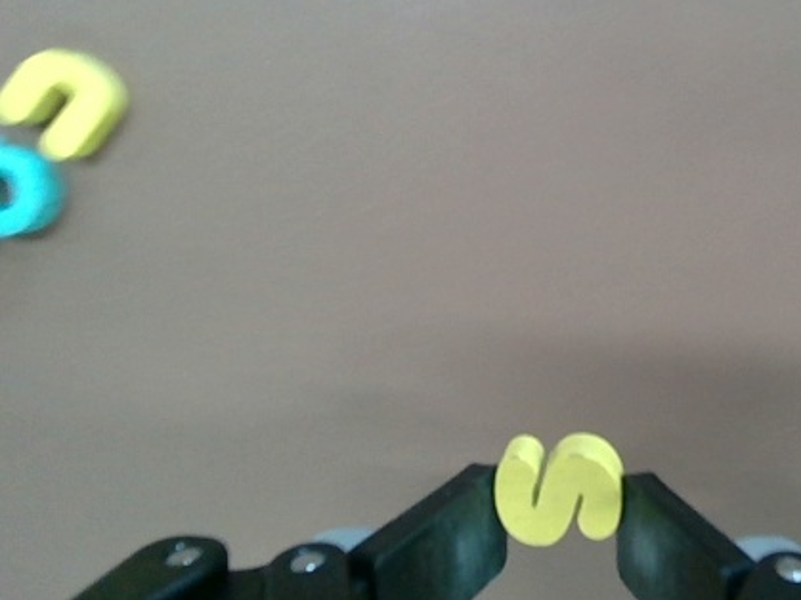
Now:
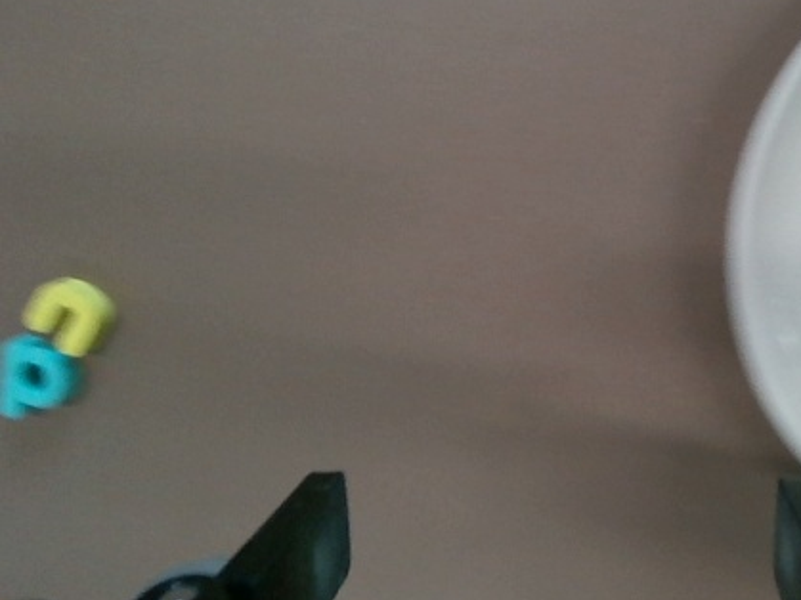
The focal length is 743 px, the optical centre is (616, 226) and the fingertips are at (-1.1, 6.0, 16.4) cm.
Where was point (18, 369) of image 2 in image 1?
out of view
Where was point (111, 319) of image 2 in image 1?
[120, 109]
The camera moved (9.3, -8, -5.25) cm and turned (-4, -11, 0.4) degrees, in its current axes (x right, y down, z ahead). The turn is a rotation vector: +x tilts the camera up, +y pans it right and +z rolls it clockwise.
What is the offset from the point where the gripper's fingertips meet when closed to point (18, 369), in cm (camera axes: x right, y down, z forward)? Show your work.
Match in image 1: out of view, so can't triangulate
Estimated depth ≈ 27.3 cm
Right of the camera ≈ -22.3 cm
Down from the camera ≈ 5.3 cm
Offset = (right, down, depth) − fingertips = (-22.3, 5.3, 27.3) − (-1.1, 6.0, 16.4) = (-21.2, -0.7, 10.9) cm
Would the fingertips close on that exact spot? no
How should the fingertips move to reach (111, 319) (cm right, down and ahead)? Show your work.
Match in image 1: (120, 109)
Lens distortion: small
Corrected for the turn = (120, 109) rotated by (4, 11, -0.4) degrees = (299, 72)
Shift in y = 72 − 319 = -247 px
Pixels from centre = 72 − 226 = -154 px
Depth = (focal length × move down − pixels from centre × move ahead) ÷ shift = (743 × (-8) − (-154) × (-5.25)) ÷ (-247) = (-5944 − 808.5) ÷ (-247) = -6752.5 ÷ (-247) = 27.3 cm
Right of the camera ≈ -18.8 cm
Down from the camera ≈ 3.5 cm
Offset = (right, down, depth) − fingertips = (-18.8, 3.5, 27.3) − (-1.1, 6.0, 16.4) = (-17.7, -2.5, 10.9) cm
Would the fingertips close on that exact spot? no
